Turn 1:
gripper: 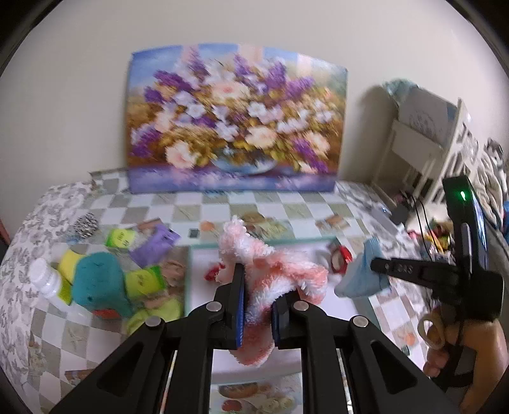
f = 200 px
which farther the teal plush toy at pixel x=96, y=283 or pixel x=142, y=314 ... Pixel x=142, y=314
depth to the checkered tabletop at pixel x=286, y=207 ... 19.3 inches
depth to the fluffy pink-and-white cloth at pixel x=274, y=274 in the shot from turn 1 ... 3.7 inches
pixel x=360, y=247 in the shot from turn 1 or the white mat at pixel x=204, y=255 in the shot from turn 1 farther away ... Pixel x=360, y=247 in the shot from turn 1
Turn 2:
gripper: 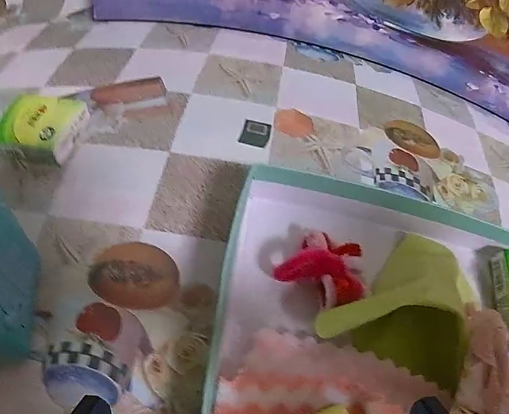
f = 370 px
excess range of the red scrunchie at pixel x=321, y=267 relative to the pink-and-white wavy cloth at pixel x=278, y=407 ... 1.5 inches
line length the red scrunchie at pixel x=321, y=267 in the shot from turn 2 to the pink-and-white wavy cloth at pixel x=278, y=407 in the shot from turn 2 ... 2.9 inches
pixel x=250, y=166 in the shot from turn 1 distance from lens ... 19.4 inches
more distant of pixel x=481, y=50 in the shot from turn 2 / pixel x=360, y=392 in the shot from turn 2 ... Pixel x=481, y=50 in the shot from turn 2
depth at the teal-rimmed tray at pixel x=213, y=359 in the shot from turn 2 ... 5.9 inches
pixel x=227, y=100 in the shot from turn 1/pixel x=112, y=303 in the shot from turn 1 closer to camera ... Pixel x=112, y=303 in the shot from turn 1
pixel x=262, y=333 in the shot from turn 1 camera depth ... 3.6 inches
